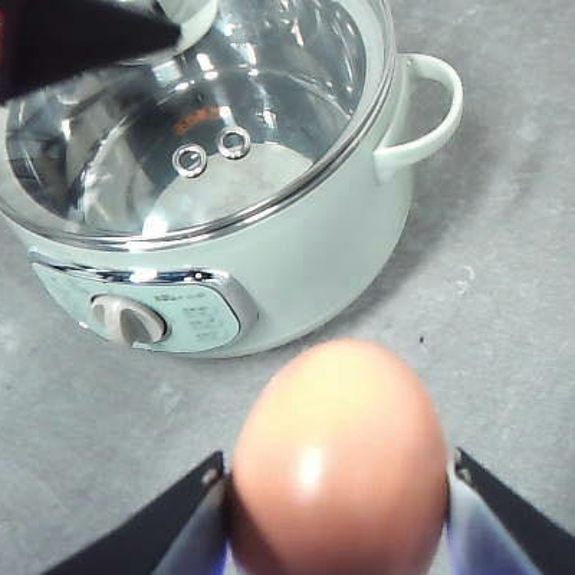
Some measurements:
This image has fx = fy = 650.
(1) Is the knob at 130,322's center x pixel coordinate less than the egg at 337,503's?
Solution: yes
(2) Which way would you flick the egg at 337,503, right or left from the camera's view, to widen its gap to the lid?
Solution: right
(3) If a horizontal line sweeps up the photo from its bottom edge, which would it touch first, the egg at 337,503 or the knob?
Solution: the egg
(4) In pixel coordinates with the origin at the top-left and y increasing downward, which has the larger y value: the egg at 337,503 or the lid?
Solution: the egg
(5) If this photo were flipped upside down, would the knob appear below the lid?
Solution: no
